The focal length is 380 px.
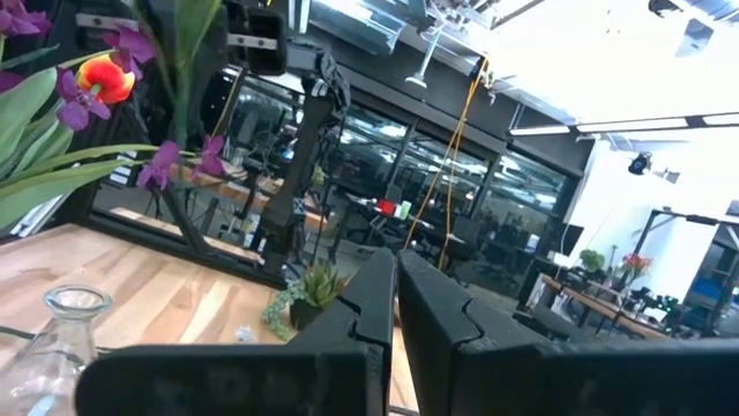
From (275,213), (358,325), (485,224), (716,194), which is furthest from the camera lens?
(485,224)

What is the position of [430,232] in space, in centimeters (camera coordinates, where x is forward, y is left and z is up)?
(441.1, -72.3, -32.0)

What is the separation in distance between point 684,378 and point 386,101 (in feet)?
14.783

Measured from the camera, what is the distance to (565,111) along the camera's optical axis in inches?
166.87

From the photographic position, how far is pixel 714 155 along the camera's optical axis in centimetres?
358.0

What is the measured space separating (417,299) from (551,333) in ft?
11.907

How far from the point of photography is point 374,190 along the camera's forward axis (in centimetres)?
445.7

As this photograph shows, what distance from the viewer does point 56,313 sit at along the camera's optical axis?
0.281 m

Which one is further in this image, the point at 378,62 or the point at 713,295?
the point at 378,62

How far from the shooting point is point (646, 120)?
3.450 meters

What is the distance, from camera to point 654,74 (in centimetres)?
315.5

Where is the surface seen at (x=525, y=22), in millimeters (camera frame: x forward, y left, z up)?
(3242, -1364, 1575)

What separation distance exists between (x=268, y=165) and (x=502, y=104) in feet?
11.609

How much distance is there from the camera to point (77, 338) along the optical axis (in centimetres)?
29.3

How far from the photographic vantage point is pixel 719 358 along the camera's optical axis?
35 mm

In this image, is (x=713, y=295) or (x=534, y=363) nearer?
(x=534, y=363)

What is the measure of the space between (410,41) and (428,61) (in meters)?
0.313
